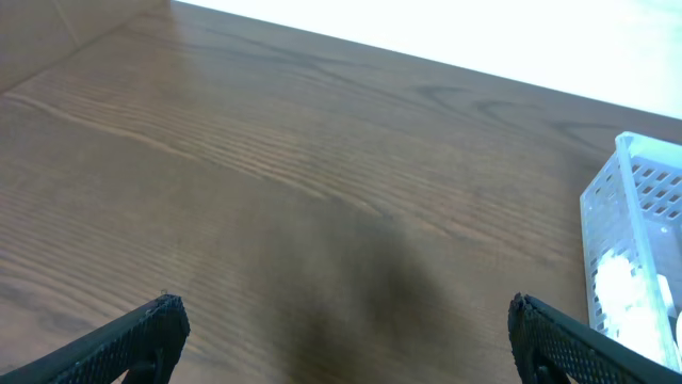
In a straight line, how far is the white basket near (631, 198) from the fingertips? (in mm) Return JSON.
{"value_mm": 318}

